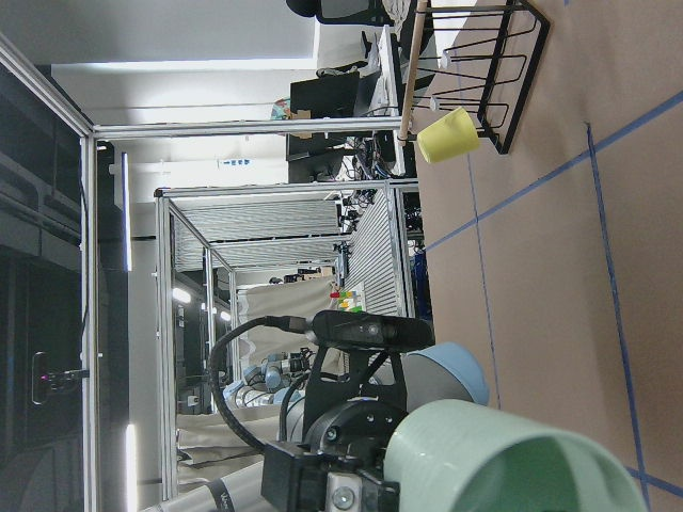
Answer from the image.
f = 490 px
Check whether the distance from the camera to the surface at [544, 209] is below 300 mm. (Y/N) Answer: N
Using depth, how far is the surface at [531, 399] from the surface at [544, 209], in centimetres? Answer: Close to 32.8 cm.
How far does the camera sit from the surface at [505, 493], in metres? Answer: 0.236 m, roughly.
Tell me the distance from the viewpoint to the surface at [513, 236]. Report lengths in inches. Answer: Estimated at 34.0 in.
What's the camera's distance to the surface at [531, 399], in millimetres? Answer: I'd say 842 mm.
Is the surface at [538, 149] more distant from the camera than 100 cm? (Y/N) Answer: N
